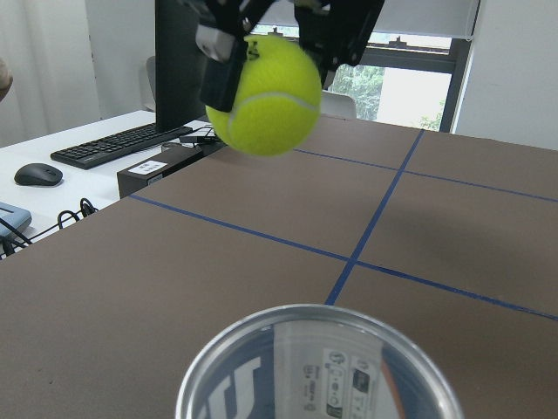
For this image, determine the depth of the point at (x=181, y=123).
0.995 metres.
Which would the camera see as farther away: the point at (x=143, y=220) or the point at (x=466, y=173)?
The point at (x=466, y=173).
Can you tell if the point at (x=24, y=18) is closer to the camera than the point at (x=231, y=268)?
No.
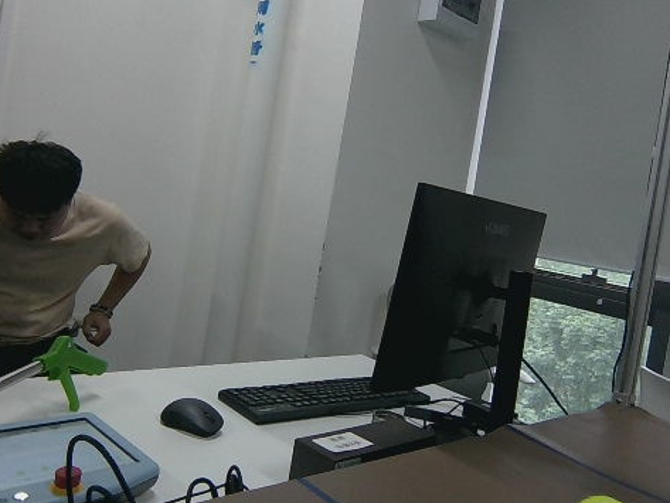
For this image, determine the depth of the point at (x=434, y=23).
2.570 metres.
